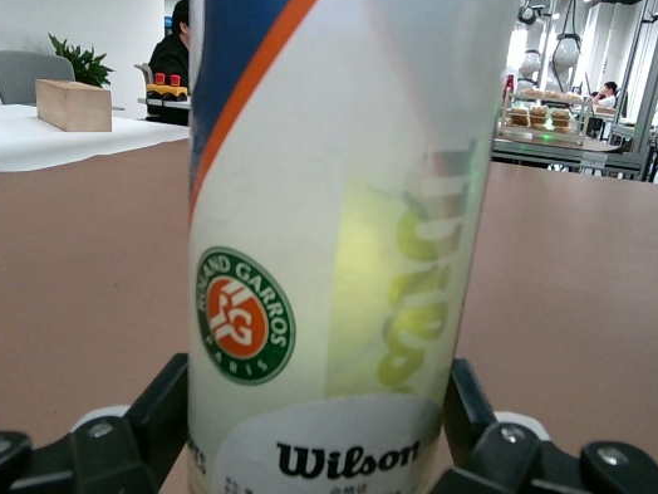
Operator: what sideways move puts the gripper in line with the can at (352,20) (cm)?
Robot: Right 1.1 centimetres
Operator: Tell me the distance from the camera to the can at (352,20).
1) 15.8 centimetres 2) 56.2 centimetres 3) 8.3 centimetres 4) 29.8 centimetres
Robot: 3
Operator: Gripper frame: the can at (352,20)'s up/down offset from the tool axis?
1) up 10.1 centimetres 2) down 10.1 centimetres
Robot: 1
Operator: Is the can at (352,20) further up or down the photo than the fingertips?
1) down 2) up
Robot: 2
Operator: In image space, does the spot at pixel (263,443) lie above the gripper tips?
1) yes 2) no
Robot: 2
